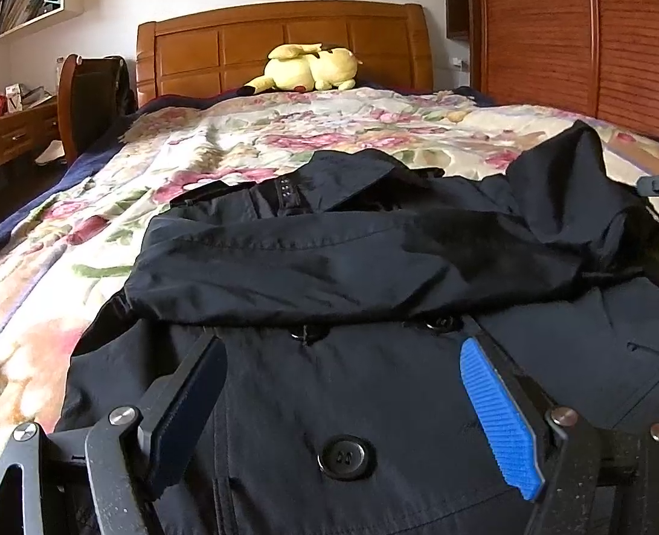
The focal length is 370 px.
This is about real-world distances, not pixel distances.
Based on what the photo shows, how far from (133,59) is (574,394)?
6.344ft

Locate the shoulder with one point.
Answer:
(582, 203)

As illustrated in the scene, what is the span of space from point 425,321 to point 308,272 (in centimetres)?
8.8

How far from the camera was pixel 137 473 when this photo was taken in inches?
2.41

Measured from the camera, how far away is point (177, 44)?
1363mm

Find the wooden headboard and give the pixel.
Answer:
[280, 40]

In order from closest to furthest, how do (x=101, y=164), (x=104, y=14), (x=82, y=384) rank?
(x=82, y=384) → (x=101, y=164) → (x=104, y=14)

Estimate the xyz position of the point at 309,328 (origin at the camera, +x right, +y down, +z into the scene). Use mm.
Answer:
(-13, 40, 244)

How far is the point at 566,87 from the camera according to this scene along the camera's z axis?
2.975 ft

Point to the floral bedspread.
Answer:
(256, 143)

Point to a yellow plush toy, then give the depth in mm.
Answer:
[307, 67], 1311 mm

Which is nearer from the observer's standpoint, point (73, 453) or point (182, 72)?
point (73, 453)

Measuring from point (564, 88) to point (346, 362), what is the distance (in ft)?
3.924

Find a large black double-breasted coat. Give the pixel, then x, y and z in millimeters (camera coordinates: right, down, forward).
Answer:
(353, 300), at (16, 22, 253)

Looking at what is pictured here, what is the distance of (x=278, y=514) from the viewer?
0.424 ft

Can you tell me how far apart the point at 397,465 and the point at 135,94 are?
1.802 m

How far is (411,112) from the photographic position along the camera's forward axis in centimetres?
113.5

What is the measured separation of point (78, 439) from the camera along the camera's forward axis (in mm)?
67

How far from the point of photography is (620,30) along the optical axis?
614 mm

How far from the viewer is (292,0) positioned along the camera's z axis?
1.419 metres

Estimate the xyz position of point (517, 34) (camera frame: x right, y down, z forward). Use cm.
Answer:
(69.6, -85.9, 106.1)

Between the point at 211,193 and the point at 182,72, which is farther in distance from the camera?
the point at 182,72
